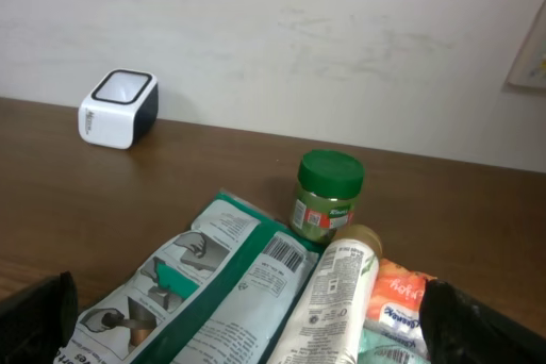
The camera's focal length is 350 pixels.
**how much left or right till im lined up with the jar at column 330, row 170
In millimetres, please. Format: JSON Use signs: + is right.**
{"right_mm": 87}

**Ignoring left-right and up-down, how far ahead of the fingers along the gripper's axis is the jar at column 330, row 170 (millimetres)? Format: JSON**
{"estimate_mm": 241}

